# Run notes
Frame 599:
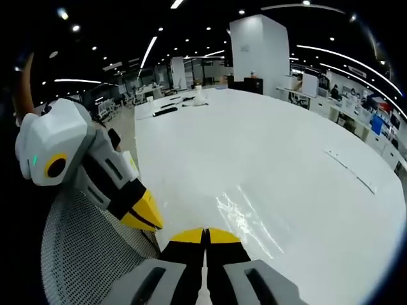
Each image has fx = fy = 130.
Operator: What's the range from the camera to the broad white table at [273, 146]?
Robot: 40.2 centimeters
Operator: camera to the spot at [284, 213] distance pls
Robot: 21.6 centimeters
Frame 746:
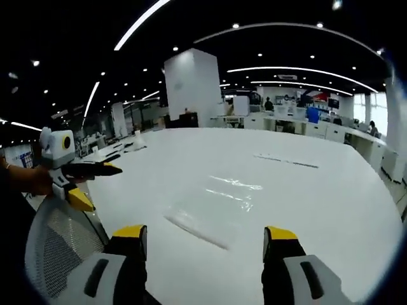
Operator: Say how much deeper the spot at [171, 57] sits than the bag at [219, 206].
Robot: 217.1 centimeters
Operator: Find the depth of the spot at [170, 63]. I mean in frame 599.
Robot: 458.2 centimeters
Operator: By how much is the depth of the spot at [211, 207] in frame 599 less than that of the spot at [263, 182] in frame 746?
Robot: 12.5 centimeters
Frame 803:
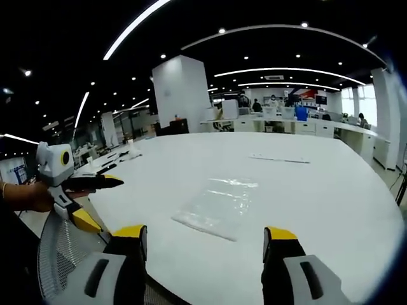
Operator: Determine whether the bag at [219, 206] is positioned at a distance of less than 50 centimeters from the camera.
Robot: yes
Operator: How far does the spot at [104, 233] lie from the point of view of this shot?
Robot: 23.9 centimeters
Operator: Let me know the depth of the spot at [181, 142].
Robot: 115.6 centimeters
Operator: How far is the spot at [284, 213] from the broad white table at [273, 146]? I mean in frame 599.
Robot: 25.3 centimeters
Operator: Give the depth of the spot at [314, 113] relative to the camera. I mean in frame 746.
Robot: 166.2 centimeters
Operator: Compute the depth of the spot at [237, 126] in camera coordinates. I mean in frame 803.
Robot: 240.2 centimeters
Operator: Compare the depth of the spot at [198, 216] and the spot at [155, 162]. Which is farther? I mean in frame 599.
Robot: the spot at [155, 162]
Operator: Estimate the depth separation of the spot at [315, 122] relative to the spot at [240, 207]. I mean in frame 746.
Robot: 139.4 centimeters
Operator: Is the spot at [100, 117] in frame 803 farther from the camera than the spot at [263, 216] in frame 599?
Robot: yes
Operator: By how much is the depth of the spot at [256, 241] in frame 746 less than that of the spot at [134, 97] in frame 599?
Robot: 380.1 centimeters
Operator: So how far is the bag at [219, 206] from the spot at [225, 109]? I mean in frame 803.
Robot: 248.2 centimeters
